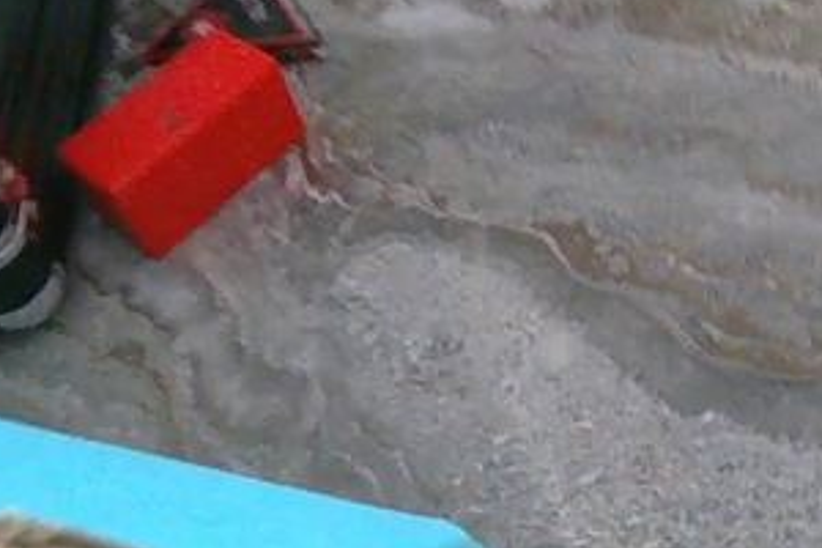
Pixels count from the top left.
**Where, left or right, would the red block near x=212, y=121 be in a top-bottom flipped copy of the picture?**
left

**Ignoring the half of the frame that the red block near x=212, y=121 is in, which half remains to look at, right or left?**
right

